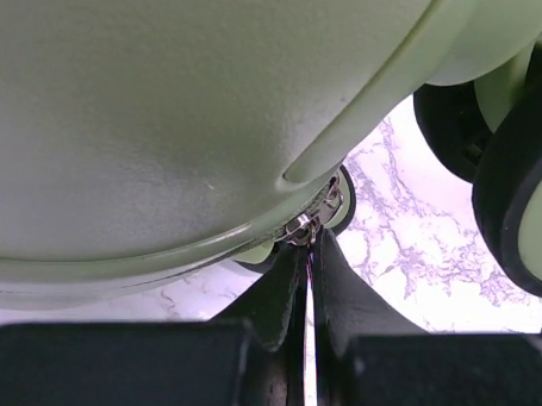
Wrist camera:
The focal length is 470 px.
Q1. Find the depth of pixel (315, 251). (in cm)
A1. 12.2 cm

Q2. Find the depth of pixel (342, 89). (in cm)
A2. 6.4 cm

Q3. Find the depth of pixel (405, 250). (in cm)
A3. 28.4 cm

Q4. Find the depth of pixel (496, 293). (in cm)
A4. 30.2 cm

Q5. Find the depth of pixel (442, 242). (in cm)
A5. 29.9 cm

